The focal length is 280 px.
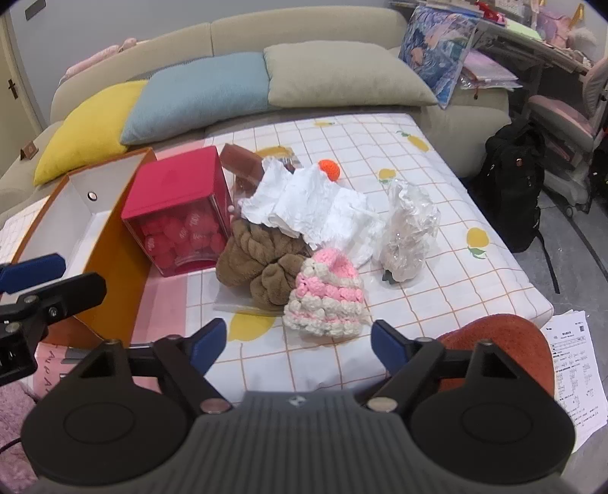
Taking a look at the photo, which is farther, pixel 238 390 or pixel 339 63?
pixel 339 63

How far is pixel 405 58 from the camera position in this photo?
2.515 ft

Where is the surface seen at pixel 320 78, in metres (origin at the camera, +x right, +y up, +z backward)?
(0.053, 0.436, -0.604)

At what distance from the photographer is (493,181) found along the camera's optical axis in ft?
2.305

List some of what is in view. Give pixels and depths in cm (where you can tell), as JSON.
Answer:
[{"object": "orange stool", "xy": [519, 341]}, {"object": "brown plush twist", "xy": [262, 266], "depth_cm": 31.6}, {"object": "small orange ball", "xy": [329, 167]}, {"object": "brown block", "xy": [243, 163], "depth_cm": 38.1}, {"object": "orange box", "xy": [110, 244], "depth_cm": 28.7}, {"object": "white crumpled cloth", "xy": [315, 208], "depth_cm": 34.6}]

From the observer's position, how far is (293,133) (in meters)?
0.587

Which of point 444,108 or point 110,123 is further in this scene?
point 444,108

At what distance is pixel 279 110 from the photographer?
2.215 feet

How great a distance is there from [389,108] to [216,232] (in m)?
0.608

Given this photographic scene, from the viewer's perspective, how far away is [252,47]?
1.031 meters

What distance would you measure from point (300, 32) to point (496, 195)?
1079 millimetres

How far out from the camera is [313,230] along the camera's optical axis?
0.332 metres

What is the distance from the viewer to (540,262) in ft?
2.573

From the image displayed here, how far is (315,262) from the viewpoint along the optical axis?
27.5cm

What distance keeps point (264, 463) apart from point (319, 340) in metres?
0.263

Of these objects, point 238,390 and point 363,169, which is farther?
point 363,169

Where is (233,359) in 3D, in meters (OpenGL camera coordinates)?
(-0.071, -0.113, -0.292)

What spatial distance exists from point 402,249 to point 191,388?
0.931 ft
